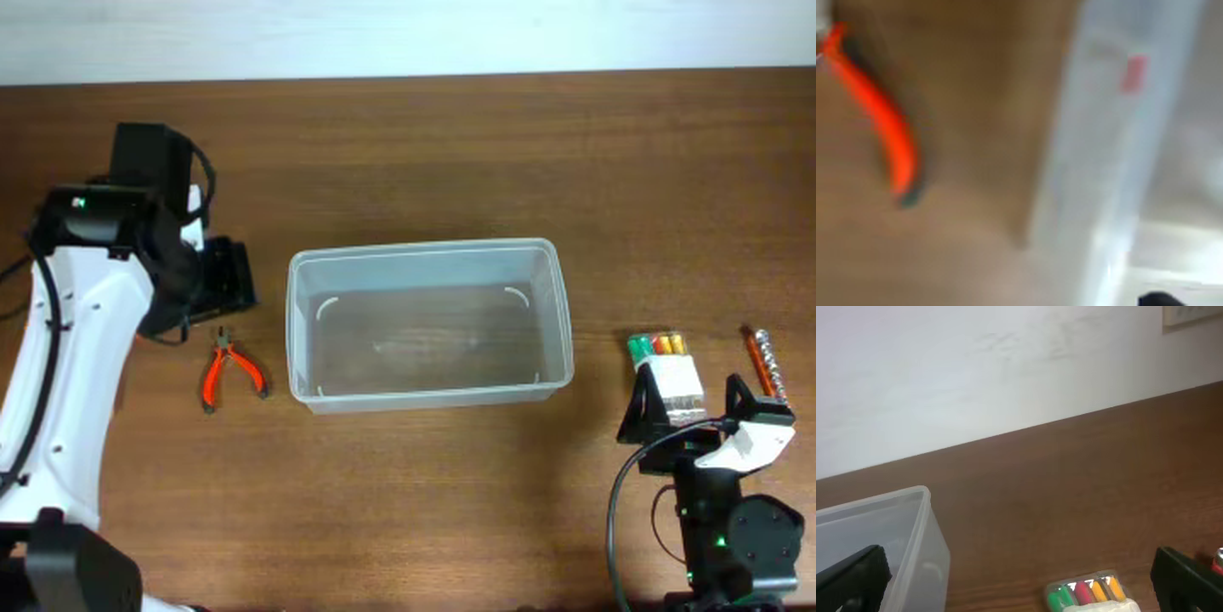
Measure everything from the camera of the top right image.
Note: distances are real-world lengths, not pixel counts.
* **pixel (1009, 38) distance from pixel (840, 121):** 8 centimetres
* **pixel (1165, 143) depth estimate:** 29 centimetres
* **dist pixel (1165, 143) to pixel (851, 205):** 14 centimetres
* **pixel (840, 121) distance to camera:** 26 centimetres
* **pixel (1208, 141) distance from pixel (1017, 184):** 9 centimetres
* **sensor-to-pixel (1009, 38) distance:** 26 centimetres
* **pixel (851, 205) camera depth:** 27 centimetres
